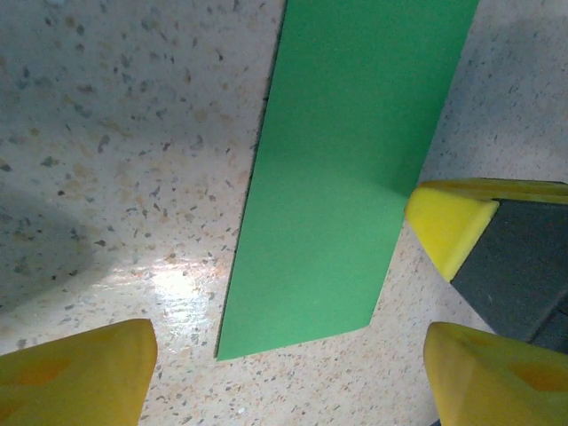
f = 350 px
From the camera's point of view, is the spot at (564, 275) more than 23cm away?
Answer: no
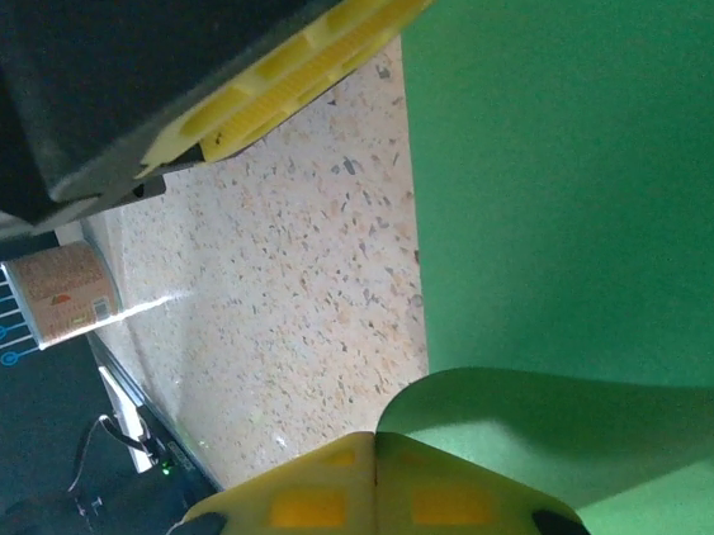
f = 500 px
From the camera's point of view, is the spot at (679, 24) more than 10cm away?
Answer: no
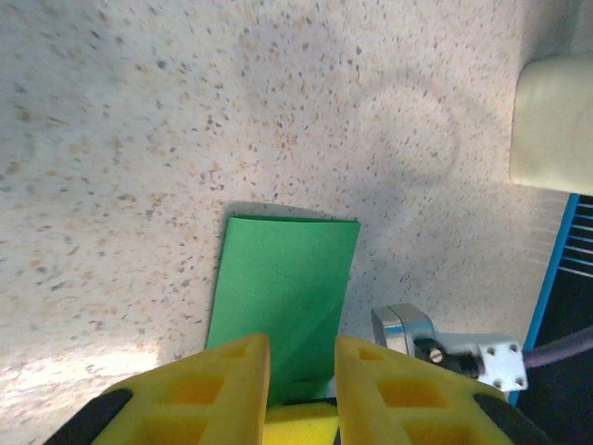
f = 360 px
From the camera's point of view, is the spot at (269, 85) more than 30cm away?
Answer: no
